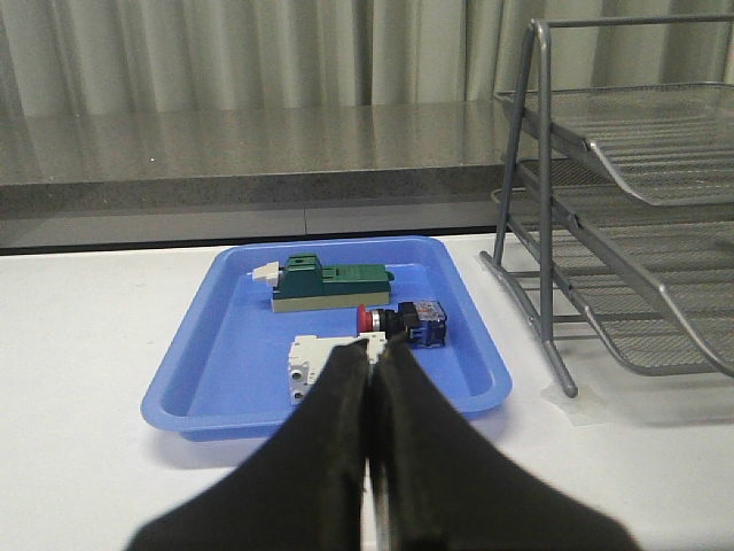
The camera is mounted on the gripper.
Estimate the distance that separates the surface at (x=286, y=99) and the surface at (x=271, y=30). approx. 14.3 cm
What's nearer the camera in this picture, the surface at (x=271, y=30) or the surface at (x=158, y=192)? the surface at (x=158, y=192)
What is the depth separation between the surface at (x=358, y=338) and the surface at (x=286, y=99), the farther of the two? approx. 80.7 cm
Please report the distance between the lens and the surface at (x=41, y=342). approx. 53.4 cm
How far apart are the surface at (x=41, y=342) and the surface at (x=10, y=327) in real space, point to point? approx. 5.6 cm
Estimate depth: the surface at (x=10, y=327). approx. 56.2 cm
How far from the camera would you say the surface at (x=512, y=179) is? approx. 56.8 cm
